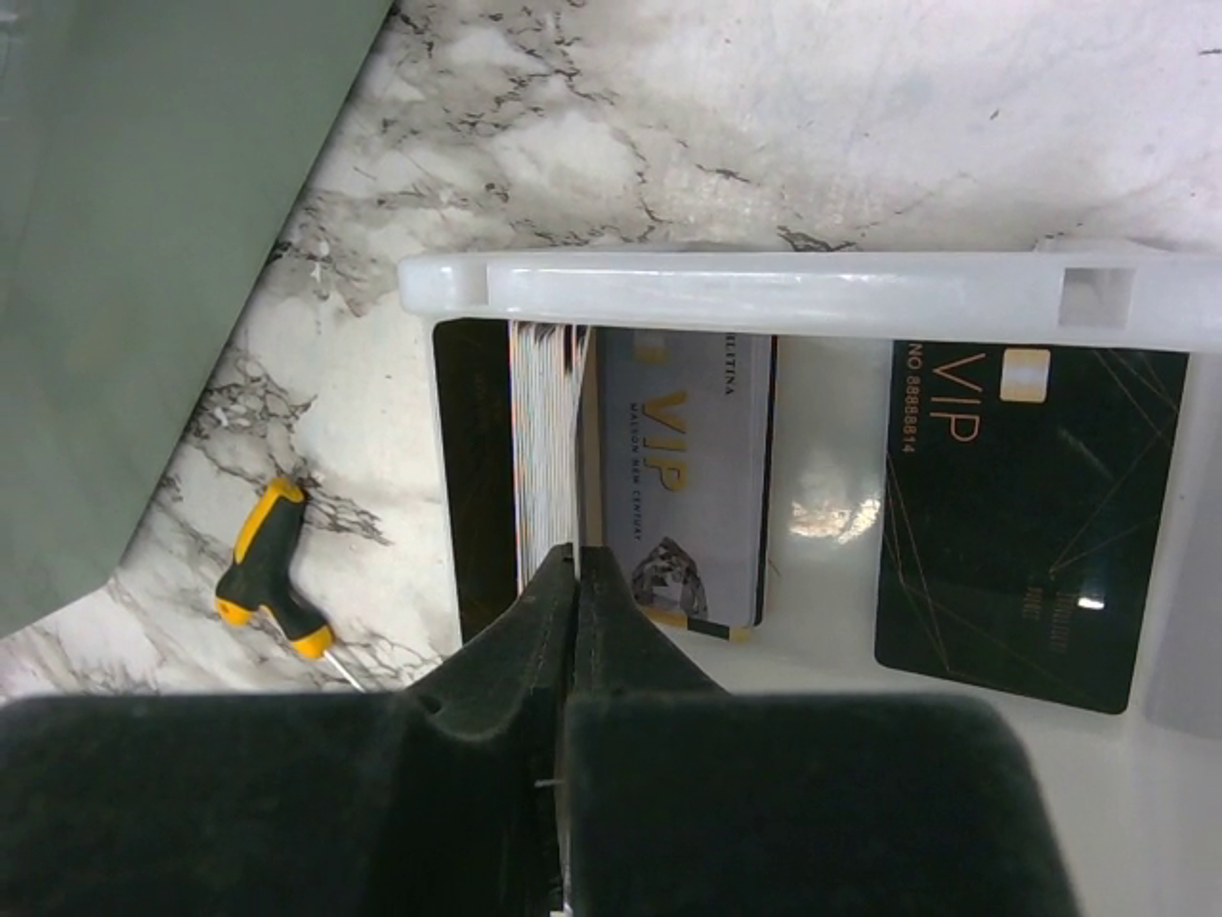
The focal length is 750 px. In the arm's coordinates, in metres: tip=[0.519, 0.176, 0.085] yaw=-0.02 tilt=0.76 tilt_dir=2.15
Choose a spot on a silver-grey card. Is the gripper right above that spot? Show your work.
Silver-grey card: at (686, 480)
Spot straight below the gripper: (700, 485)
Error right in the picture ~ -0.004 m
Error up in the picture ~ 0.001 m
Picture right, in the arm's axes = (cos(yaw), sin(yaw)) = (cos(-0.02), sin(-0.02)) = (1.000, -0.020)
Picture up, in the arm's axes = (-sin(yaw), cos(yaw)) = (0.020, 1.000)
Move = error right * picture right + error up * picture up = -0.004 * (1.000, -0.020) + 0.001 * (0.020, 1.000) = (-0.004, 0.001) m
Goal = tip + move = (0.519, 0.176) + (-0.004, 0.001) = (0.515, 0.177) m
Length of the move = sqrt((-0.004)**2 + 0.001**2) = 0.004 m
Lined up (within 0.02 m)? 0.004 < 0.02, so yes
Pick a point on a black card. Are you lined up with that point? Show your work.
Black card: at (1032, 528)
Spot straight below the gripper: (700, 485)
Error right in the picture ~ 0.078 m
Error up in the picture ~ 0.000 m
Picture right, in the arm's axes = (cos(yaw), sin(yaw)) = (cos(-0.02), sin(-0.02)) = (1.000, -0.020)
Picture up, in the arm's axes = (-sin(yaw), cos(yaw)) = (0.020, 1.000)
Move = error right * picture right + error up * picture up = 0.078 * (1.000, -0.020) + 0.000 * (0.020, 1.000) = (0.078, -0.002) m
Goal = tip + move = (0.519, 0.176) + (0.078, -0.002) = (0.597, 0.174) m
Length of the move = sqrt(0.078**2 + (-0.002)**2) = 0.078 m
Lined up (within 0.02 m)? 0.078 >= 0.02, so no
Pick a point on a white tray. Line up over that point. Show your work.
White tray: at (802, 297)
Spot straight below the gripper: (700, 485)
Error right in the picture ~ 0.046 m
Error up in the picture ~ 0.053 m
Picture right, in the arm's axes = (cos(yaw), sin(yaw)) = (cos(-0.02), sin(-0.02)) = (1.000, -0.020)
Picture up, in the arm's axes = (-sin(yaw), cos(yaw)) = (0.020, 1.000)
Move = error right * picture right + error up * picture up = 0.046 * (1.000, -0.020) + 0.053 * (0.020, 1.000) = (0.047, 0.052) m
Goal = tip + move = (0.519, 0.176) + (0.047, 0.052) = (0.566, 0.228) m
Length of the move = sqrt(0.047**2 + 0.052**2) = 0.070 m
Lined up already (within 0.02 m)? 0.070 >= 0.02, so no
